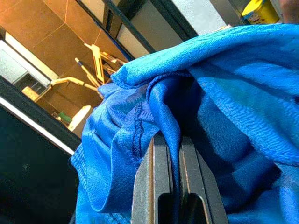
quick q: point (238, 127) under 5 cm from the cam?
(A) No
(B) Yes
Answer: A
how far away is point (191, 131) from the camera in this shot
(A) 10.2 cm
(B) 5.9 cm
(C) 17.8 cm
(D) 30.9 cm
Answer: A
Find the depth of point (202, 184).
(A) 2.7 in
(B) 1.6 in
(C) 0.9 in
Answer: A
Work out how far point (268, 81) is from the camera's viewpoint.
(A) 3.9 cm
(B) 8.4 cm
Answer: B
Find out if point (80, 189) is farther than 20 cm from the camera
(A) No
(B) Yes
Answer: A
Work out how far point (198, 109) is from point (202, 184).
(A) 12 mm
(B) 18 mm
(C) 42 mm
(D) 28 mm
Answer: C
